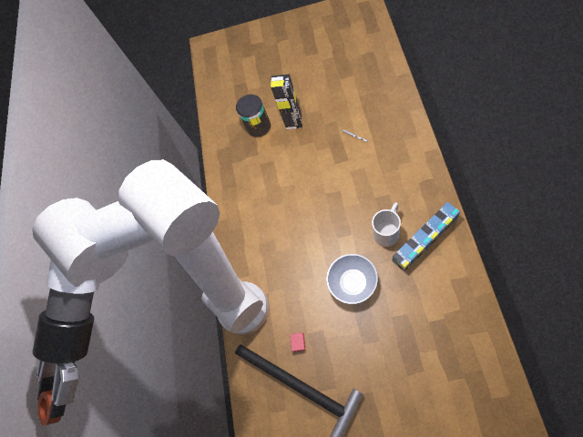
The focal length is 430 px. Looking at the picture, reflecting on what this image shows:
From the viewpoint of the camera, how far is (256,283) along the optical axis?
110.5cm

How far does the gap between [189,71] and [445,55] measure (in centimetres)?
128.6

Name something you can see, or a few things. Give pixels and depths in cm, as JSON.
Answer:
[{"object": "hammer", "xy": [308, 391], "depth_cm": 96.0}, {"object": "mug", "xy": [386, 226], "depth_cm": 108.8}, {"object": "block", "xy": [298, 342], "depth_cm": 101.0}, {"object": "box", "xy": [425, 236], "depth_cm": 101.6}]

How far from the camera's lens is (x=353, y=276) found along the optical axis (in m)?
1.057

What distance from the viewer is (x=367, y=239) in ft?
3.573

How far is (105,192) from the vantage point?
115.8 centimetres

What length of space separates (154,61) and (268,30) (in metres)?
1.158

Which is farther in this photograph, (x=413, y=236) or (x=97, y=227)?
(x=413, y=236)

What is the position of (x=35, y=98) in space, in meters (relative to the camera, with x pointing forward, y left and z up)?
(0.973, 0.557, 0.262)

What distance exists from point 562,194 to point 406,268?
3.390 ft

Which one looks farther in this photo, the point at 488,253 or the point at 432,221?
the point at 488,253

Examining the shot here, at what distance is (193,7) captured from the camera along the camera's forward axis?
8.041 feet

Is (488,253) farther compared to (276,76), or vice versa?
(488,253)

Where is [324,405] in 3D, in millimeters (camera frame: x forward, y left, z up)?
(943, -73, -411)

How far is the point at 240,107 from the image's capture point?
118.6 cm

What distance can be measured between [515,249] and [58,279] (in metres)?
1.533

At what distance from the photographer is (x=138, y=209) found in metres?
0.588

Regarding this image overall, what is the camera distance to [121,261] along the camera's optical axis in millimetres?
701
